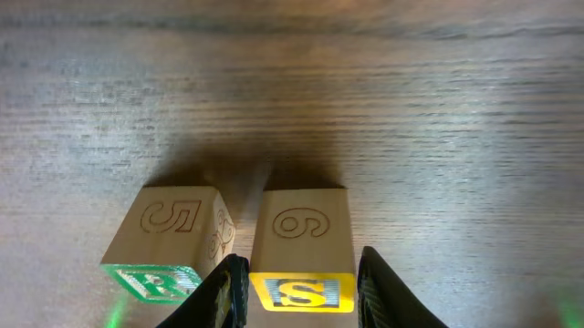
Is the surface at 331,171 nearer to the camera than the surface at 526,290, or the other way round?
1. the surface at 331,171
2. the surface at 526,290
1
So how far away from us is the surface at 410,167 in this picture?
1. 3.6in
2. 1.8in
1
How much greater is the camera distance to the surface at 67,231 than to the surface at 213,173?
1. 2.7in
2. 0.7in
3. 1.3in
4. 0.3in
3
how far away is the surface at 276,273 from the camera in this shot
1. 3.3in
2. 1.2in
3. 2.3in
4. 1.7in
1
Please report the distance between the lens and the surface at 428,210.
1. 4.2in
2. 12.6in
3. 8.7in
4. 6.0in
1
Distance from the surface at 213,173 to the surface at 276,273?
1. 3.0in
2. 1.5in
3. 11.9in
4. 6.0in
2
